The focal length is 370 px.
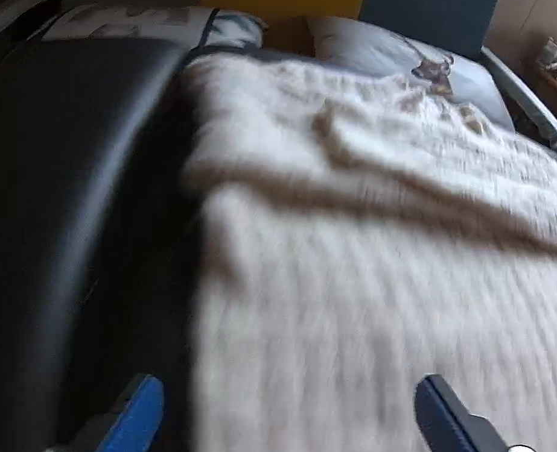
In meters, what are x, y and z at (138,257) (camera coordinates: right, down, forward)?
(-0.073, 0.015, 0.186)

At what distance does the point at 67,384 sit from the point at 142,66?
30.3 centimetres

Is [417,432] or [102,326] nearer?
[417,432]

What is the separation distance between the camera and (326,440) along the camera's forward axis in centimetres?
12.6

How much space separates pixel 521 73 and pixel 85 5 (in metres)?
1.441

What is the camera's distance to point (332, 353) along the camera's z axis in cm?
15.1

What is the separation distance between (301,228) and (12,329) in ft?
0.516

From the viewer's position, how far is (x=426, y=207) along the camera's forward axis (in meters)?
0.228

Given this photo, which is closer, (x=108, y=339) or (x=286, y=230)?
(x=108, y=339)

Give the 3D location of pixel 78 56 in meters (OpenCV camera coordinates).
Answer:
(-0.214, -0.191, 0.333)

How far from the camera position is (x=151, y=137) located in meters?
0.258

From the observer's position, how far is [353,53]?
0.689 metres

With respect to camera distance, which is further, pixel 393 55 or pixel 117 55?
pixel 393 55

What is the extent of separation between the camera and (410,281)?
0.618 ft

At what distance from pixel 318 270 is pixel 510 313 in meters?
0.130

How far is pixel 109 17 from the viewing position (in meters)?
0.596

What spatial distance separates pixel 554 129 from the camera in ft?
2.027
